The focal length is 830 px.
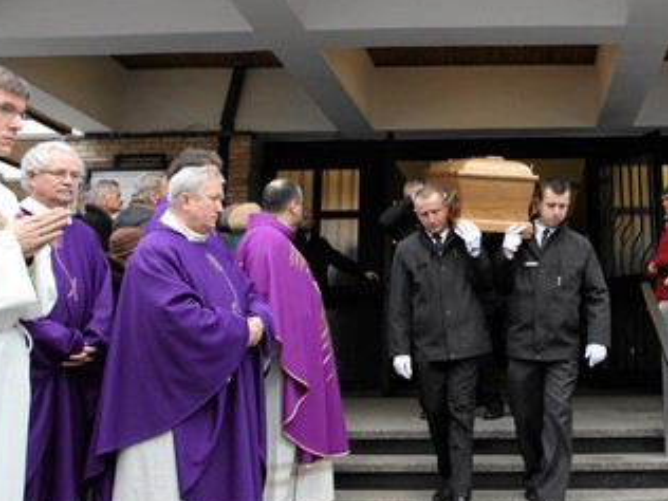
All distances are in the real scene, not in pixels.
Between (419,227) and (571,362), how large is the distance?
1.32 m

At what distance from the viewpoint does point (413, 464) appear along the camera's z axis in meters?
5.71

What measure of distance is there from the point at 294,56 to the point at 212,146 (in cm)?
250

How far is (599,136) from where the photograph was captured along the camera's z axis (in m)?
9.25

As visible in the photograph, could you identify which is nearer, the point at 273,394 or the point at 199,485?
the point at 199,485

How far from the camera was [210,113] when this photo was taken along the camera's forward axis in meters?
9.80

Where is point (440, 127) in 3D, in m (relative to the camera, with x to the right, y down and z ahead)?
(1.22, -1.38, 9.21)

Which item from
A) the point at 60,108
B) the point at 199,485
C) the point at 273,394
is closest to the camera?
the point at 199,485

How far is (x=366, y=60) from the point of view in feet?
29.5

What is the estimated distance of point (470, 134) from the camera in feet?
30.9

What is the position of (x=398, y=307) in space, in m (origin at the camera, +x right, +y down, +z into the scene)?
(0.44, 0.36, 5.39)

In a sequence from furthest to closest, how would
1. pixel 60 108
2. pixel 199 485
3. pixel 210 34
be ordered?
pixel 60 108, pixel 210 34, pixel 199 485

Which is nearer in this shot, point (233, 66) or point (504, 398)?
point (504, 398)

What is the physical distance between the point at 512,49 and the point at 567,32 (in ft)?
6.05

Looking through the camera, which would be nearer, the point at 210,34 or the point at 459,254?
the point at 459,254

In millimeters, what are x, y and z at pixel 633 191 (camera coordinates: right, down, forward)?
(3443, -671, 9085)

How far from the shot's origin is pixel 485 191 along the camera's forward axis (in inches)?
215

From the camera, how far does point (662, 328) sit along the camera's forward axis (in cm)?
529

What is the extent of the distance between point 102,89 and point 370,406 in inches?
178

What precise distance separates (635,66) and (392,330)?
11.8ft

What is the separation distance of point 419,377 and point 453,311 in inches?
18.9

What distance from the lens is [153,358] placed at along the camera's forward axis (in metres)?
4.02

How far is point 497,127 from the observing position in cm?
905
